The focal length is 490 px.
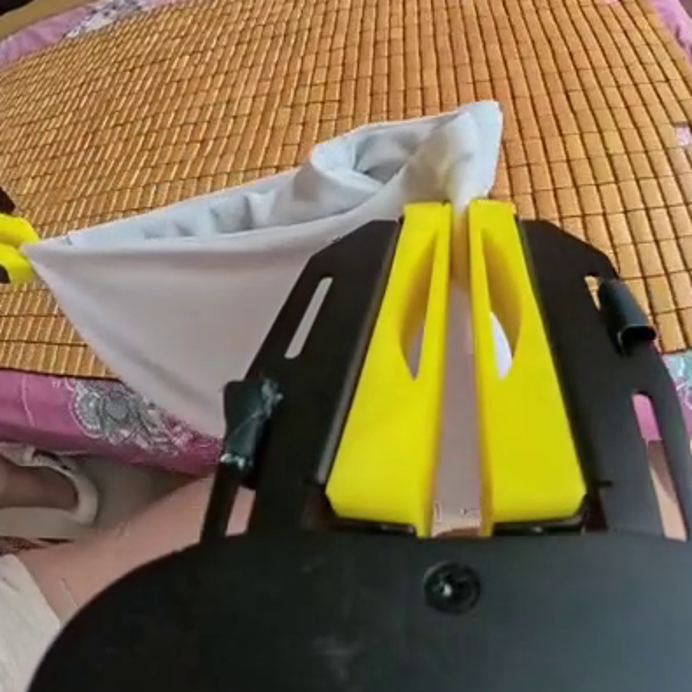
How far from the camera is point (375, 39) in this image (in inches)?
26.26

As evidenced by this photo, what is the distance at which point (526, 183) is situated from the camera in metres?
0.50

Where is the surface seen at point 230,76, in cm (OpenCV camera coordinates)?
(-21.0, -42.7, 73.0)

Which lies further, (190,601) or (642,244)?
(642,244)

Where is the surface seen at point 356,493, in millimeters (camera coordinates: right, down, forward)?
(1, 20, 69)

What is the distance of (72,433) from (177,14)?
837 millimetres

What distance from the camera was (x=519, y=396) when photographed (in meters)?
0.07

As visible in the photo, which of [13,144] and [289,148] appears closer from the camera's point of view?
[289,148]

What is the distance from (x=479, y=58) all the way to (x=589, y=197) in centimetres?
28.8

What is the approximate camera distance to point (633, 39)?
0.53 metres

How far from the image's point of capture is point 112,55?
0.89 meters

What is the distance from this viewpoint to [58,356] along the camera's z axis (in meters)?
0.61

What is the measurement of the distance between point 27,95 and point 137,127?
0.48 m

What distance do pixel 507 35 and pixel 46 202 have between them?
795mm

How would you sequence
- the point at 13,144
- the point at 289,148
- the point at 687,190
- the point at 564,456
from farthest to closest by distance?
the point at 13,144, the point at 289,148, the point at 687,190, the point at 564,456

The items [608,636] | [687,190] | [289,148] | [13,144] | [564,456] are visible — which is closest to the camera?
[608,636]

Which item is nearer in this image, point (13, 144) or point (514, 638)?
point (514, 638)

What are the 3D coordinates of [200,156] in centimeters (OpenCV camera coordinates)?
(-21.8, -25.8, 66.9)

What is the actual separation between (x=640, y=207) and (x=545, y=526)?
506 millimetres

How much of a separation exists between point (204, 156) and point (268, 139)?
0.334ft

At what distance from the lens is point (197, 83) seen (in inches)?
29.45

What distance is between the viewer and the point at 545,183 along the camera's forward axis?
493 millimetres

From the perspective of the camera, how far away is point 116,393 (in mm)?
569
